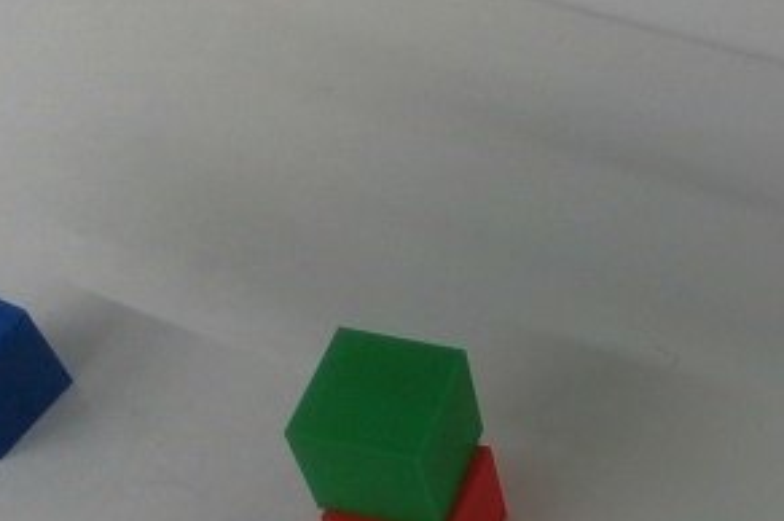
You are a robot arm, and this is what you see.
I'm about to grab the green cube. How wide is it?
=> 6.6 centimetres.
